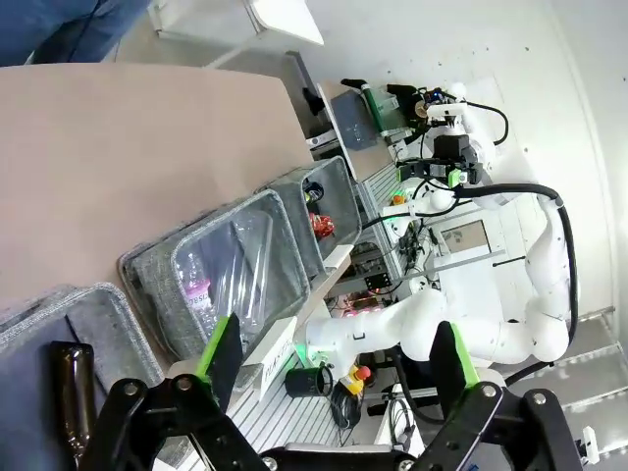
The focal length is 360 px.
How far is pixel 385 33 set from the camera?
2932 mm

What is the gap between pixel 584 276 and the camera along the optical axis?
3.012 meters

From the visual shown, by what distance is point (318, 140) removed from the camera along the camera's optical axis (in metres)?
1.983

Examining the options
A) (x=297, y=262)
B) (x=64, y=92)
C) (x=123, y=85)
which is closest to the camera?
(x=64, y=92)

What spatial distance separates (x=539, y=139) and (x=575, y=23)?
1.278m

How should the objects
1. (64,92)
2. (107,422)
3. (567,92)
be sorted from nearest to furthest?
(107,422) → (64,92) → (567,92)

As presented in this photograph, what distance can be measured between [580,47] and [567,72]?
312 millimetres

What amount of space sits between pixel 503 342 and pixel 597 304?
3.672 m

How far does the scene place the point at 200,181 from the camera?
0.612m

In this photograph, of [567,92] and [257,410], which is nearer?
[257,410]

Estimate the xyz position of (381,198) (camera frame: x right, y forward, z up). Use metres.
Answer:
(0.395, 2.058, 0.247)

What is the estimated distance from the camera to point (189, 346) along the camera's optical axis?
1.385 feet

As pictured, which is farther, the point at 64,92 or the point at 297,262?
the point at 297,262

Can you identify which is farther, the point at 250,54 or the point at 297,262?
the point at 250,54

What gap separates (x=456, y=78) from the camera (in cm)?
286.7

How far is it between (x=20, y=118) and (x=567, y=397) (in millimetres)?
4164

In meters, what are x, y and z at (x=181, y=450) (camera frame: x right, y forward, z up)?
(-0.155, 0.346, -0.246)

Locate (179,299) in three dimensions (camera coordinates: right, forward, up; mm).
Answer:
(-157, 392, -69)

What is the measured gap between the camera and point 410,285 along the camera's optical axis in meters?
2.023

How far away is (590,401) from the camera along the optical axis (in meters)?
2.495

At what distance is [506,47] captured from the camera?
8.436 ft

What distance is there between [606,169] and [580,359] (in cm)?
202.5

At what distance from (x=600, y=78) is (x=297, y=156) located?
10.651 feet
